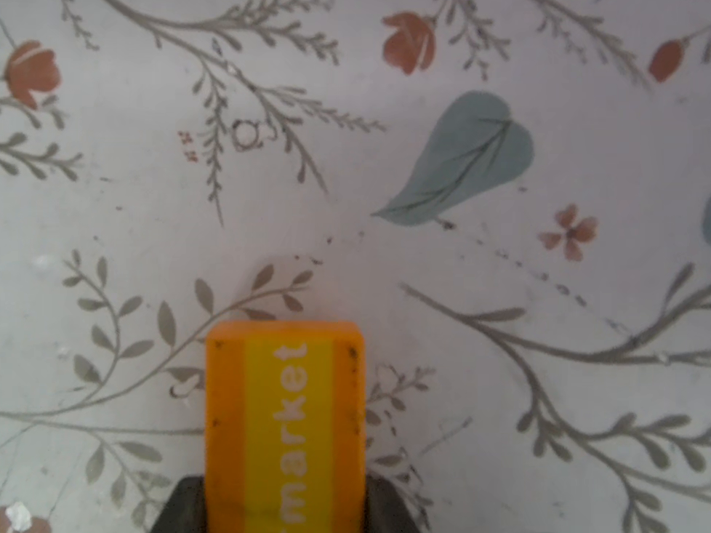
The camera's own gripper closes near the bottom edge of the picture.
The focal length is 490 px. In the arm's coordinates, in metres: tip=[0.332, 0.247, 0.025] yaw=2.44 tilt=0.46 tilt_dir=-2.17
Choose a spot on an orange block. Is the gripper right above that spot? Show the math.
Orange block: pixel (284, 375)
Where the gripper would land: (281, 507)
Error right in the picture ~ 0.002 m
Error up in the picture ~ 0.028 m
Picture right, in the arm's axes = (cos(yaw), sin(yaw)) = (cos(2.44), sin(2.44)) = (-0.764, 0.645)
Picture up, in the arm's axes = (-sin(yaw), cos(yaw)) = (-0.645, -0.764)
Move = error right * picture right + error up * picture up = 0.002 * (-0.764, 0.645) + 0.028 * (-0.645, -0.764) = (-0.020, -0.020) m
New position = tip + move = (0.332, 0.247) + (-0.020, -0.020) = (0.312, 0.227) m
Distance to move = sqrt((-0.020)**2 + (-0.020)**2) = 0.028 m
Lined up (within 0.02 m)? 0.028 >= 0.02, so no
